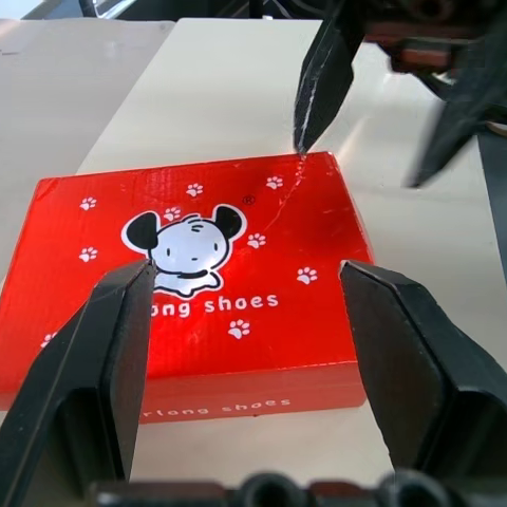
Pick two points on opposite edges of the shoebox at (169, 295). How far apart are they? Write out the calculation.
Actual size: about 16.3 cm
Edge pixels: (161, 168), (177, 419)
Size in pixels = sqrt((177 - 161)^2 + (419 - 168)^2) = 252 px
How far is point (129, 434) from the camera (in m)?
0.074
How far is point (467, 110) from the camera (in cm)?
12.7
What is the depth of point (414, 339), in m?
0.069
